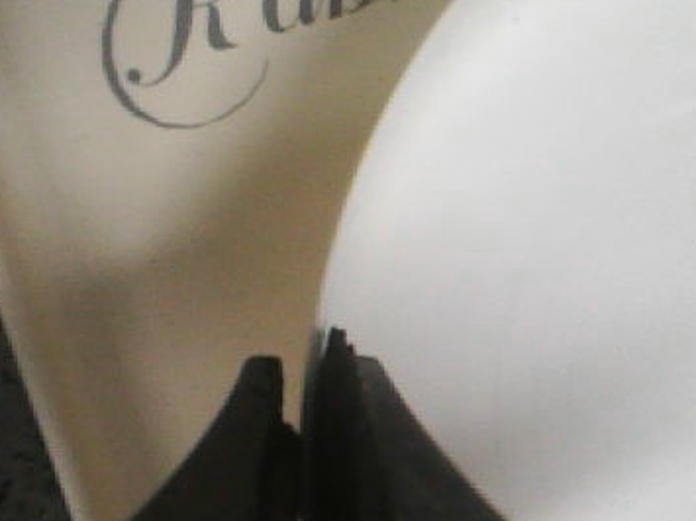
| depth to the point at [314, 353] (centimetres) | 15.4 |
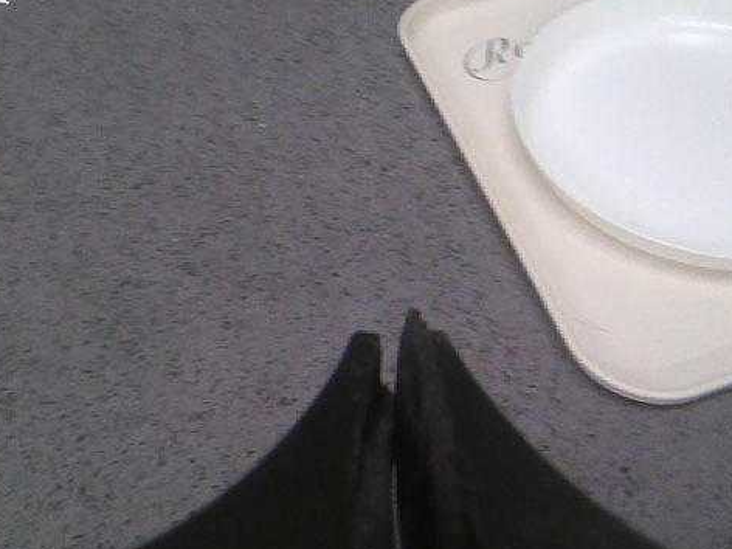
| depth to the point at [483, 228] (centimetres) | 34.1 |
